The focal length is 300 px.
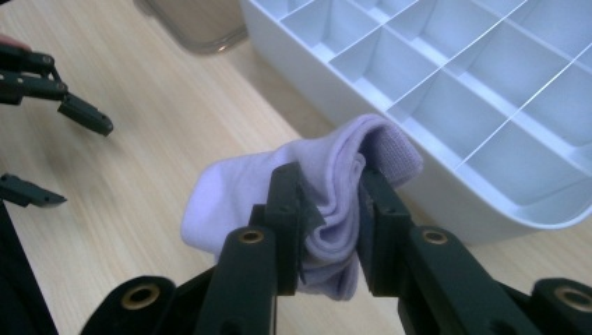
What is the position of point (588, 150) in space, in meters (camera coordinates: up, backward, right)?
(0.014, -0.247, 0.240)

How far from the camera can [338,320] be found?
216 mm

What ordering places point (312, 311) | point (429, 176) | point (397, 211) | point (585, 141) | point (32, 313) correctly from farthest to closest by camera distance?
point (32, 313) → point (585, 141) → point (312, 311) → point (429, 176) → point (397, 211)

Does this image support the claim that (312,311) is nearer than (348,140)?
No

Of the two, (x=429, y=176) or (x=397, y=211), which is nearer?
(x=397, y=211)

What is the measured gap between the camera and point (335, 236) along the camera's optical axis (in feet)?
0.271

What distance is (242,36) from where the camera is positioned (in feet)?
1.062

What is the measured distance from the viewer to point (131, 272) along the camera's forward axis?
0.234 meters

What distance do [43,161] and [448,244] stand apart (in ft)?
1.109

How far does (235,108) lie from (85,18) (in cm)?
22.3

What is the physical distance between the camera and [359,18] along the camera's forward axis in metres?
0.267

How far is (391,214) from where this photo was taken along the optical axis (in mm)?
70

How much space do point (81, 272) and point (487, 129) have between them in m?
0.333

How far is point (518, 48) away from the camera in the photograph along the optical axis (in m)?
0.251

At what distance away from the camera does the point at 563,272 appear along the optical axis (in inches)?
8.76

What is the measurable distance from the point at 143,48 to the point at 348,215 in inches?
13.07

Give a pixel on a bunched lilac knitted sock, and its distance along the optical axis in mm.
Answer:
(314, 175), 88 mm

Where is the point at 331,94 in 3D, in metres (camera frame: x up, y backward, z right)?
(0.056, -0.232, 0.028)
